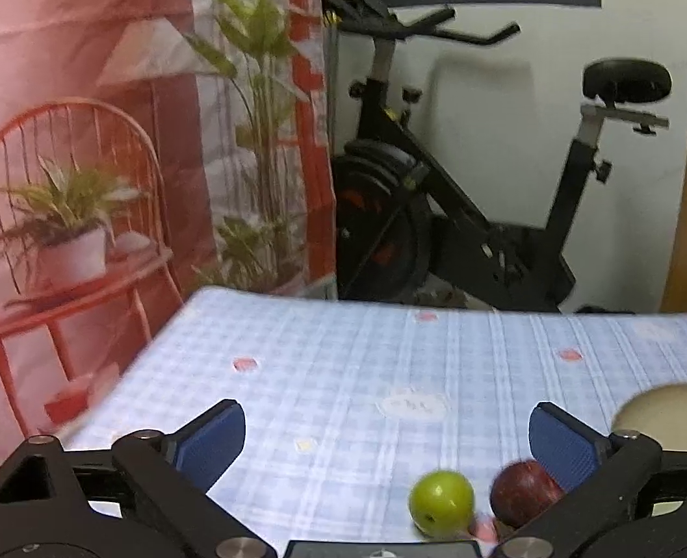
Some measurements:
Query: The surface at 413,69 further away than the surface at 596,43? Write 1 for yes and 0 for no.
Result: 1
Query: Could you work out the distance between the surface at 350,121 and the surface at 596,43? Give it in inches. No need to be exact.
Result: 28in
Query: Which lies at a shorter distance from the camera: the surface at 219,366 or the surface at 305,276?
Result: the surface at 219,366
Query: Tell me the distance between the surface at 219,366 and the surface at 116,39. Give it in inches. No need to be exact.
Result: 25in
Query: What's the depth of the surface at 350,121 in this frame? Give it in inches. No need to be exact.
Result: 51in
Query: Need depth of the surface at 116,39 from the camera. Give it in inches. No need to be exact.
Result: 29in
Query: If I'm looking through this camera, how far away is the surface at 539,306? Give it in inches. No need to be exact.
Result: 45in
